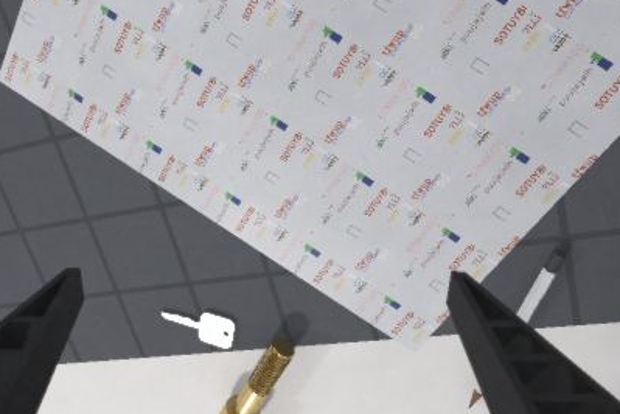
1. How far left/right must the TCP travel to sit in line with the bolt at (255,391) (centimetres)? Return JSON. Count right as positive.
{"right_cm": -0.7}
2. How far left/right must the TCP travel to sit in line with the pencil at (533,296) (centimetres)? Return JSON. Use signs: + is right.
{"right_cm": 14.0}
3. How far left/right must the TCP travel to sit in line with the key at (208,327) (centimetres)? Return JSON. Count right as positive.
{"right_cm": -3.7}
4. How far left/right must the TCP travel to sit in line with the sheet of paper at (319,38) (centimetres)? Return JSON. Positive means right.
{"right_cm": 2.6}
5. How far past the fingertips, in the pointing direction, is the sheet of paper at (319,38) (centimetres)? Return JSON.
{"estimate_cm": 19.7}
